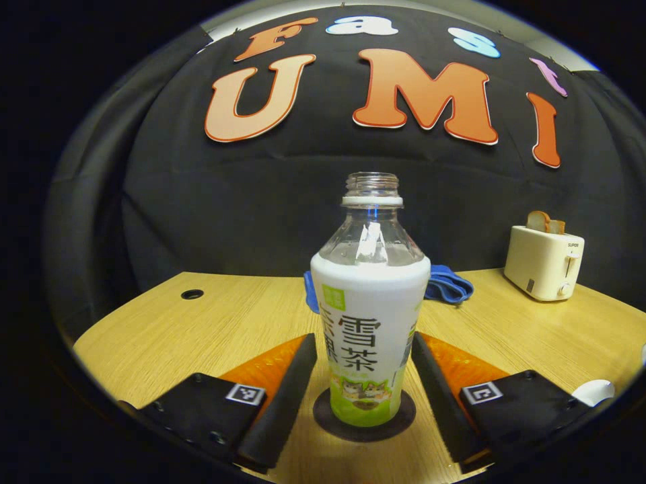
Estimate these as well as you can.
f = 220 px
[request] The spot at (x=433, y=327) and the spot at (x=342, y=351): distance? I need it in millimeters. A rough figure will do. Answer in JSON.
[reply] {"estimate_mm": 226}
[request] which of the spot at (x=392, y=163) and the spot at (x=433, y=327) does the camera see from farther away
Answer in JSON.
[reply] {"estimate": "spot at (x=392, y=163)"}
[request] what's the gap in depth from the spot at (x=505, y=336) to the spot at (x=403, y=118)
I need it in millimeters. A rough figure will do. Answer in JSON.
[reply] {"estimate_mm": 167}
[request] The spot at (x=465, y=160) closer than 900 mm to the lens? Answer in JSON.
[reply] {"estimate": true}
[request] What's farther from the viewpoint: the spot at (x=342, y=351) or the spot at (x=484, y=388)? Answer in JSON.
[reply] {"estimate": "spot at (x=342, y=351)"}
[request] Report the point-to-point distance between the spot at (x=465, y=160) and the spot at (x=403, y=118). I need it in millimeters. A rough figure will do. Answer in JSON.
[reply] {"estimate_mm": 181}
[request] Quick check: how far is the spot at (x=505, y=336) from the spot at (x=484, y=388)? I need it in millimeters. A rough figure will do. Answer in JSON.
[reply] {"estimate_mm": 245}
